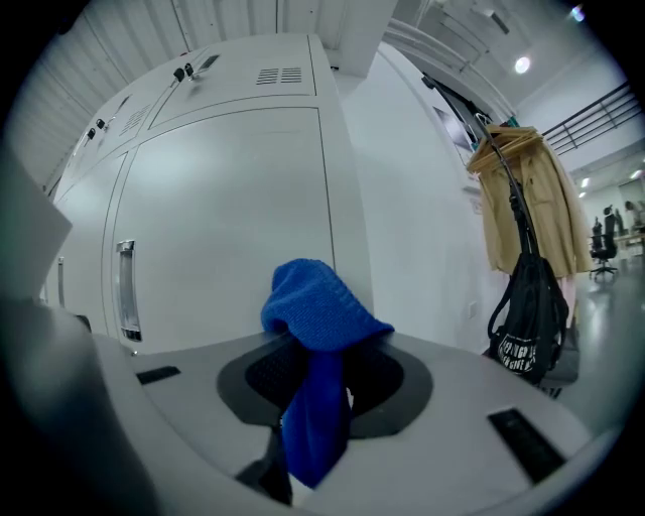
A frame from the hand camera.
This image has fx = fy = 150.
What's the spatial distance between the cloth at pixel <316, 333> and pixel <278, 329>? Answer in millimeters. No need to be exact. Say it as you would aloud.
twenty-nine millimetres
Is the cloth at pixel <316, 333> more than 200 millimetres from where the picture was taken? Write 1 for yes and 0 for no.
0
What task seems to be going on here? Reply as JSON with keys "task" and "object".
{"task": "holding or moving a cloth near white cabinets", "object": "blue cloth"}
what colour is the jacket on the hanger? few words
Tan / beige
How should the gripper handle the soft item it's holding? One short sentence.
Keep a steady grip on the cloth and watch that its loose, hanging end doesn't snag.
